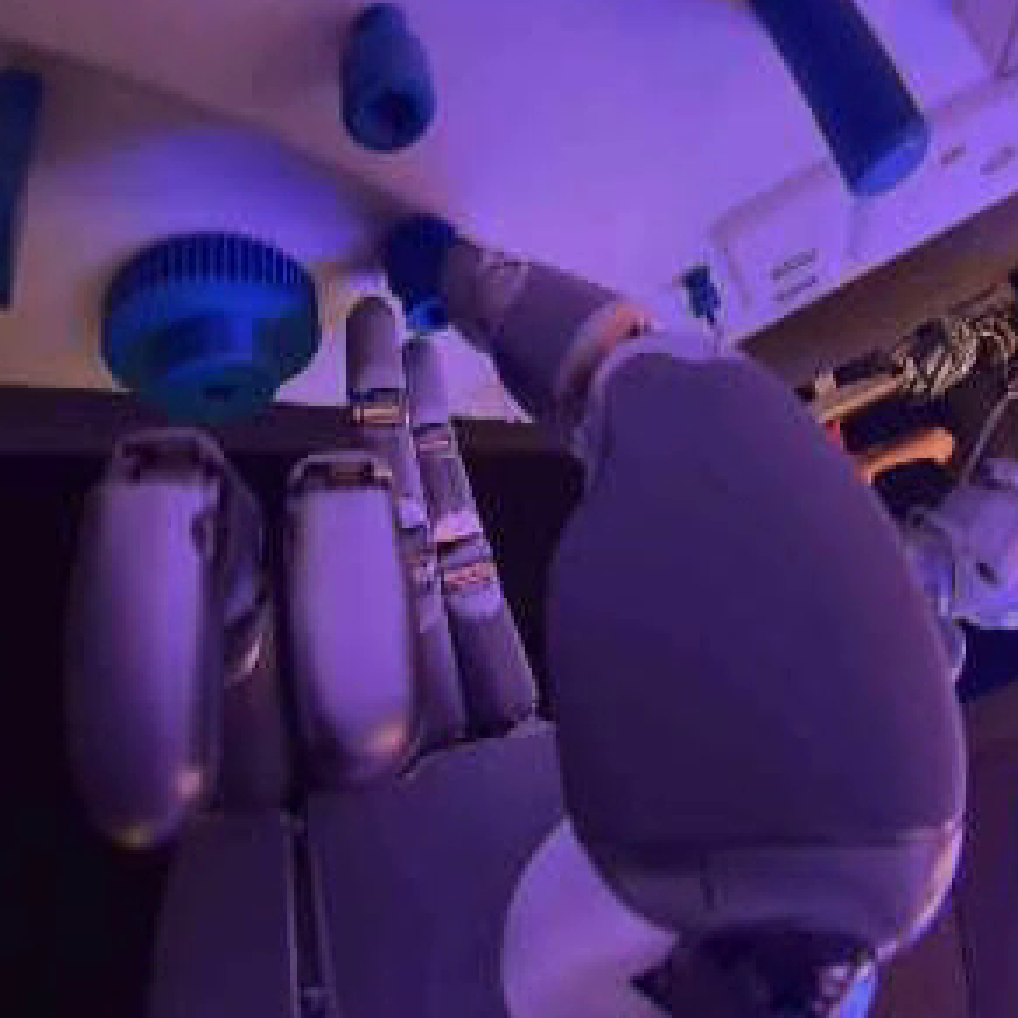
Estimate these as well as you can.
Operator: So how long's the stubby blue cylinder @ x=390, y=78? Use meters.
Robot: 0.02 meters
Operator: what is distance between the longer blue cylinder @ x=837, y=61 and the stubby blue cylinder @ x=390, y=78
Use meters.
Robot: 0.07 meters
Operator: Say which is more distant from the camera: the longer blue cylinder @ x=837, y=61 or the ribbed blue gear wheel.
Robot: The ribbed blue gear wheel
